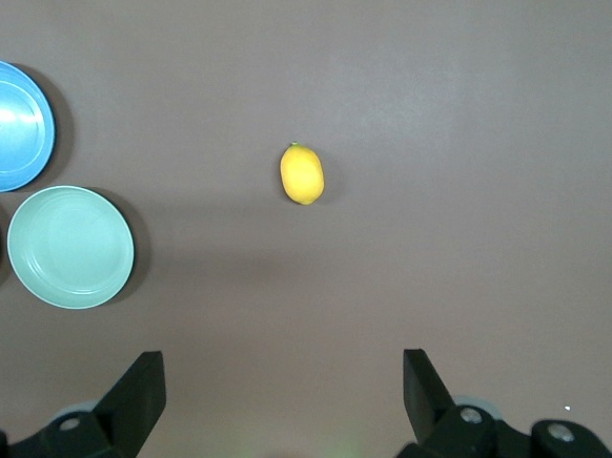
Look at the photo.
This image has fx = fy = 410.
Q1. I want to know the distance between the gripper fingertips and the lemon.
1. 0.301 m
2. 0.862 m
3. 0.427 m
4. 0.607 m
A1. 3.

